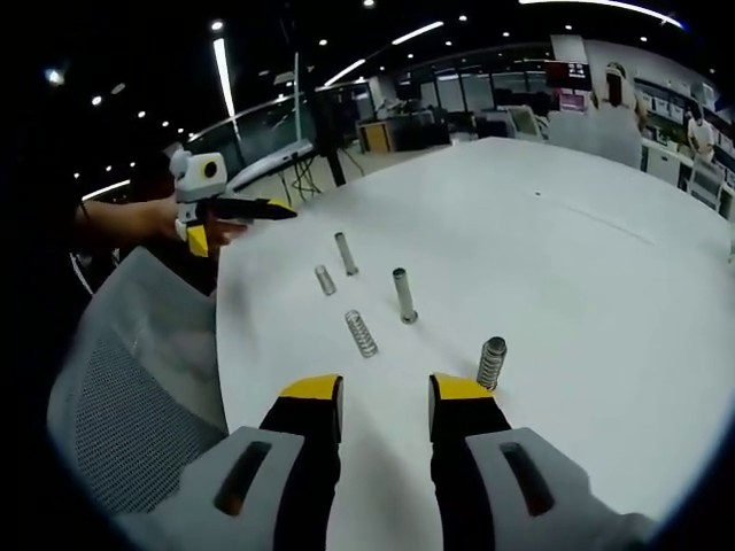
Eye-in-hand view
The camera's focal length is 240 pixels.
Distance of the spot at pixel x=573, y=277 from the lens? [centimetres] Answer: 21.1cm
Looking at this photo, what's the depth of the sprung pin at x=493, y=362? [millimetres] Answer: 129mm
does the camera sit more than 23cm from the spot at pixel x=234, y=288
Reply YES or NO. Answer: YES
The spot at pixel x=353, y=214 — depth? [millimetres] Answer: 488mm
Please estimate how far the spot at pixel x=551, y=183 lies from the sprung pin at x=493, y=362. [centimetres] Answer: 50.6cm
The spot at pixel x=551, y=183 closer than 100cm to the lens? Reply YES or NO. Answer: YES
